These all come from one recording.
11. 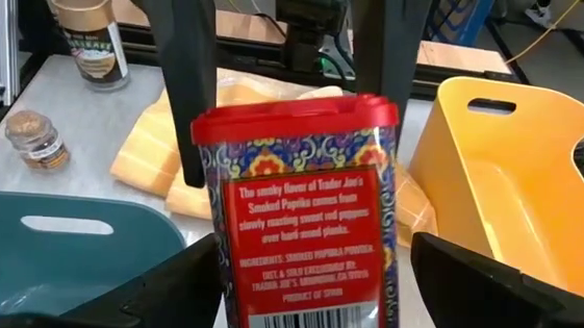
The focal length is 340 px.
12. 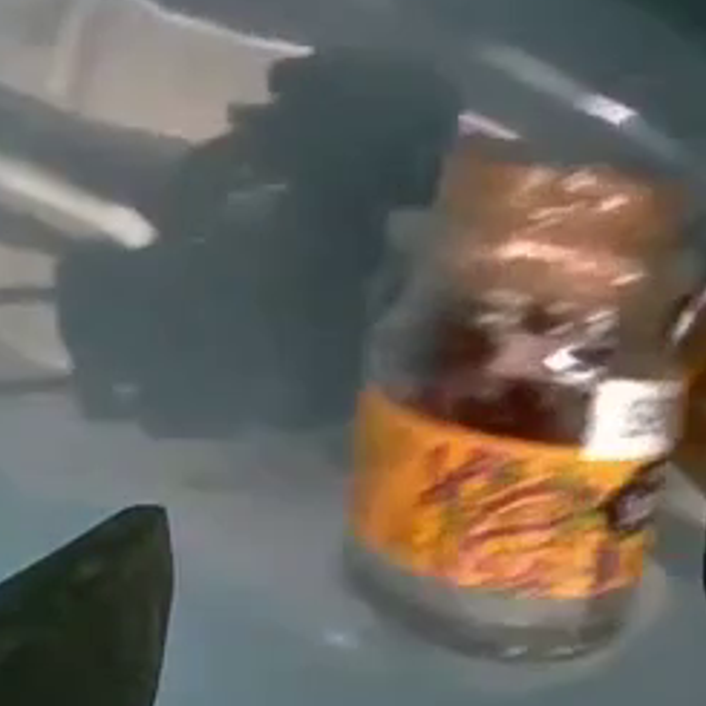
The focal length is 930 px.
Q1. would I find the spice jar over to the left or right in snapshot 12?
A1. right

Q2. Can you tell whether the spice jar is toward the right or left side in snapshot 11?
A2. left

